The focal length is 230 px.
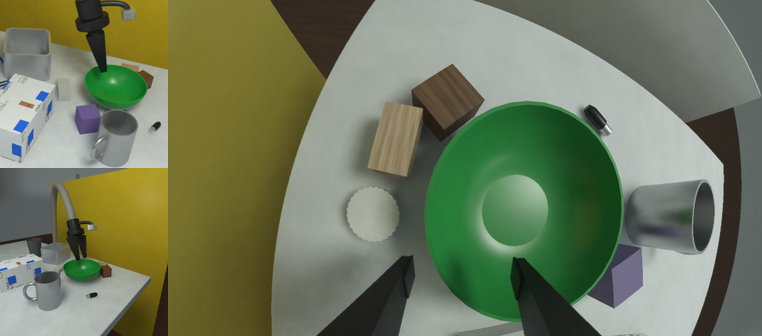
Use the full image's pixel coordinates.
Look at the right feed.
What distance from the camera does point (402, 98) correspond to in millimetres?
199

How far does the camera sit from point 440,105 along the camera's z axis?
0.163 metres

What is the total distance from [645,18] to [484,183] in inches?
16.90

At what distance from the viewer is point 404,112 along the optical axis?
6.25 inches

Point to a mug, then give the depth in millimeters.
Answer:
(672, 216), 160 millimeters

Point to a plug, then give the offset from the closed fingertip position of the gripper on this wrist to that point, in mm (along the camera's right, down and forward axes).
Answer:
(597, 120), offset (145, -112, 90)

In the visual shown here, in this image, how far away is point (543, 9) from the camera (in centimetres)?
35.4

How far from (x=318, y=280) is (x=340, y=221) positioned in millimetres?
63

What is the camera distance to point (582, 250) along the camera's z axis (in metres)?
0.181

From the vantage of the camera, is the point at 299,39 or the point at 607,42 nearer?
the point at 607,42

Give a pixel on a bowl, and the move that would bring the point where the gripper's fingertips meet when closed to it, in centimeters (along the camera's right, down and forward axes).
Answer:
[523,206], offset (5.4, -2.6, 7.2)

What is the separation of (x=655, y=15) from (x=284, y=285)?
2.136ft

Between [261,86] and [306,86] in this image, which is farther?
[306,86]

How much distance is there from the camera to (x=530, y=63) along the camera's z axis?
228 mm

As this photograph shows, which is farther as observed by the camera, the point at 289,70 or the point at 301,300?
the point at 289,70

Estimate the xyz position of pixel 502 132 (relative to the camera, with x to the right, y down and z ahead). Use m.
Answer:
(0.030, -0.028, 0.182)

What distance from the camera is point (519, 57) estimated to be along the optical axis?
0.741 ft

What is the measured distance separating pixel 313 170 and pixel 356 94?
3.13 inches

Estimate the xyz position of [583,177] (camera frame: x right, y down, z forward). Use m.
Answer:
(0.108, 0.008, 0.193)

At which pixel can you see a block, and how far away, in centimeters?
(396, 141), 15.5 centimeters

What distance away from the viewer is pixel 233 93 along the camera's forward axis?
256mm

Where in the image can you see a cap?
(373, 213)
